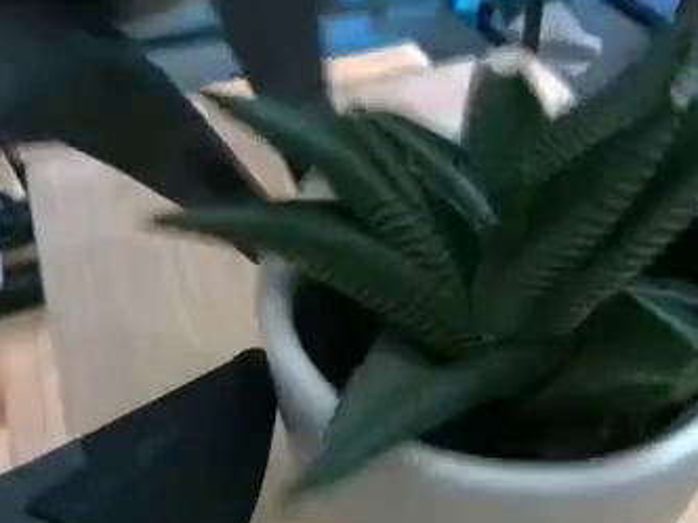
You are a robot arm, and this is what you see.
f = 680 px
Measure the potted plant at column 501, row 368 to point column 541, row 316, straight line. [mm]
Around 9 mm.

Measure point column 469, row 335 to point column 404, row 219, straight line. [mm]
Around 17 mm.

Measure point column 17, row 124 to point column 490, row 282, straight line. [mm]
Around 88 mm.

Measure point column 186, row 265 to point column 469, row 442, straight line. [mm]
Around 132 mm.

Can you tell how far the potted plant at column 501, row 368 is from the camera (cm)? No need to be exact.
It's 8 cm away.

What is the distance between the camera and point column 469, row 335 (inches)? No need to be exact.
Maybe 3 in.

